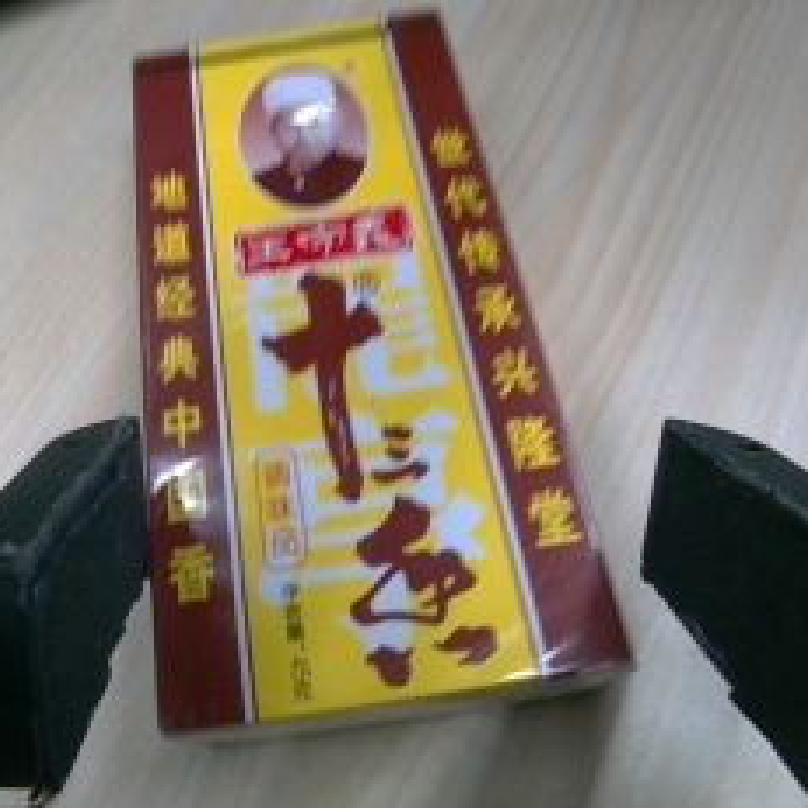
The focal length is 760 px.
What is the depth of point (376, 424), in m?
0.106
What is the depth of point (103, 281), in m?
0.149
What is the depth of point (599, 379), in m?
0.134
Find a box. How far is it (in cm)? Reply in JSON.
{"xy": [379, 585], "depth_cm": 9.6}
